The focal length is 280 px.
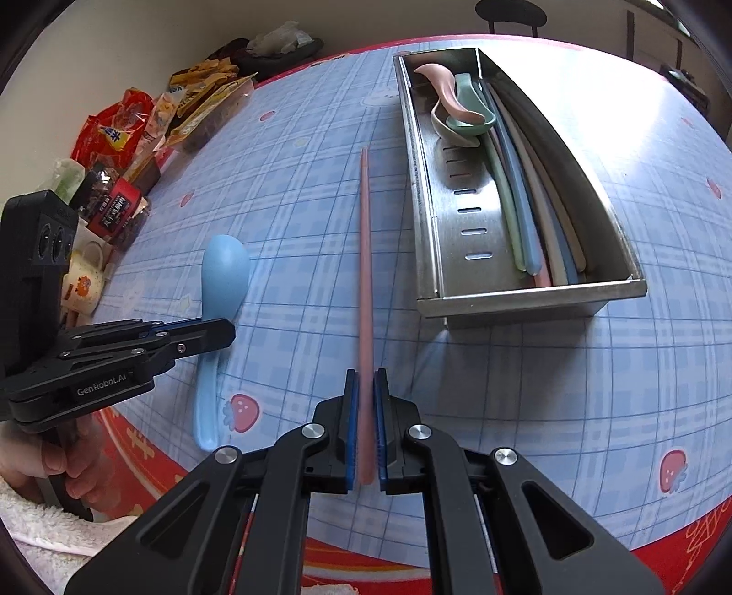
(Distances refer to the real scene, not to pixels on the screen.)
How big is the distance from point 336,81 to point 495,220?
0.326 metres

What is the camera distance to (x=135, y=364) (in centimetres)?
9.1

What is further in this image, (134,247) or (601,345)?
(134,247)

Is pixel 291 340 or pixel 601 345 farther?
pixel 291 340

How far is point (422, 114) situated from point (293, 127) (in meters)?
0.151

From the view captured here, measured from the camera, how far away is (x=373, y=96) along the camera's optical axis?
24.7 centimetres

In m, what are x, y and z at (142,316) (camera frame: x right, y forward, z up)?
(-0.236, 0.231, -0.013)

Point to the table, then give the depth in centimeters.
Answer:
[572, 389], 9.9 centimeters

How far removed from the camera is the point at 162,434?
6.47 inches

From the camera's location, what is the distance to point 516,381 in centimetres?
11.1

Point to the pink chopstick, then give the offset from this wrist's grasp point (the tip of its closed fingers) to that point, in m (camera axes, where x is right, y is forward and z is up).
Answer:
(365, 256), offset (0.000, 0.030, 0.064)

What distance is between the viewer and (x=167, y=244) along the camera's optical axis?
10.38 inches

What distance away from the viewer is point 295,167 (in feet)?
0.746

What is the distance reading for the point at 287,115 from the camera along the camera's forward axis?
29.1cm

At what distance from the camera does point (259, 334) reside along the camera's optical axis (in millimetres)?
167

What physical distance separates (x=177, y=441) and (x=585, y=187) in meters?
0.301

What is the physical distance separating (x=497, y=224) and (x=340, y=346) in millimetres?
111

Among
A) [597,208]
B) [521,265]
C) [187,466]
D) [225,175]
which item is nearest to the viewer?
[597,208]

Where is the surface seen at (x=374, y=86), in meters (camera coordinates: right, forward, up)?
(0.012, 0.259, 0.258)
